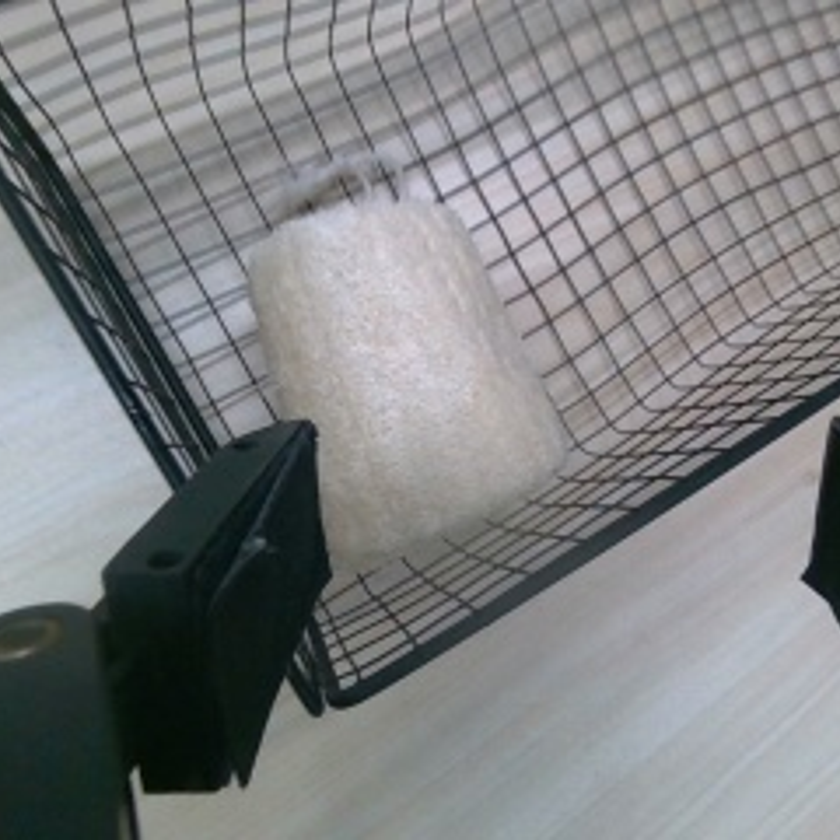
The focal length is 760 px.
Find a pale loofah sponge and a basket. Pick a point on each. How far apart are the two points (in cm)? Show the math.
Pale loofah sponge: pixel (397, 358), depth: about 16.6 cm
Basket: pixel (750, 183), depth: about 27.2 cm
Gap across the image: about 13.3 cm
Depth gap = 27.2 - 16.6 = 10.6 cm
Distance = sqrt(gap across the image^2 + depth gap^2) = sqrt(13.3^2 + 10.6^2) = 17.0 cm
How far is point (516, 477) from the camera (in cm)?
16.4
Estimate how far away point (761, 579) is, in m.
0.26
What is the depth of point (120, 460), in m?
0.20
